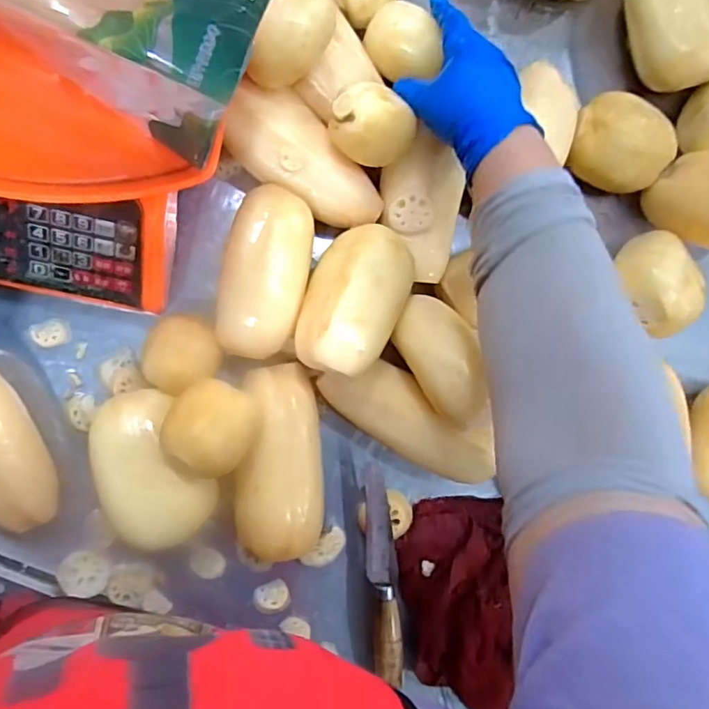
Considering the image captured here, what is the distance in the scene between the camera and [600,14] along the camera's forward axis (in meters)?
0.586

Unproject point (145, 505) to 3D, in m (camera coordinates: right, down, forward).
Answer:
(-0.167, 0.119, 0.410)

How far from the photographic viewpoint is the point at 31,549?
440 mm

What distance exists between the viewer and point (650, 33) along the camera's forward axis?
535mm

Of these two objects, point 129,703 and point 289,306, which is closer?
point 129,703

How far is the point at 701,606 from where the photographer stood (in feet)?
0.745

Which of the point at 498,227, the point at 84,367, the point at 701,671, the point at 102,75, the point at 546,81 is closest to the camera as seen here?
the point at 701,671

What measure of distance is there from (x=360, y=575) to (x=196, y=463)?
219 mm

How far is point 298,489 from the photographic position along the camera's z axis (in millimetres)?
436

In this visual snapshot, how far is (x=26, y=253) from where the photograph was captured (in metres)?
0.394

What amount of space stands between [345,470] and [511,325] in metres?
0.227

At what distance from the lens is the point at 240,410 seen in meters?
0.396

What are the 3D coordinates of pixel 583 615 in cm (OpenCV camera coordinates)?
(9.2, 10.7, 23.4)

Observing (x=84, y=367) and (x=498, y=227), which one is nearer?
(x=498, y=227)

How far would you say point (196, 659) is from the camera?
0.771ft

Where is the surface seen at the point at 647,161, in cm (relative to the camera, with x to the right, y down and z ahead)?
(25.9, -17.5, 52.2)

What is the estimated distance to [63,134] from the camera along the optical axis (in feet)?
1.215

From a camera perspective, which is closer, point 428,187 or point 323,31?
point 323,31

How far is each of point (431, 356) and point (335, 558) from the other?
214 mm

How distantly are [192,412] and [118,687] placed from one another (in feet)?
0.651

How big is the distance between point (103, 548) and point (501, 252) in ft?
1.314

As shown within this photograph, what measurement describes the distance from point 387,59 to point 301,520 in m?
0.392

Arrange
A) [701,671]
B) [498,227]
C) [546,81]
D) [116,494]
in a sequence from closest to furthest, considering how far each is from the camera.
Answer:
1. [701,671]
2. [498,227]
3. [116,494]
4. [546,81]
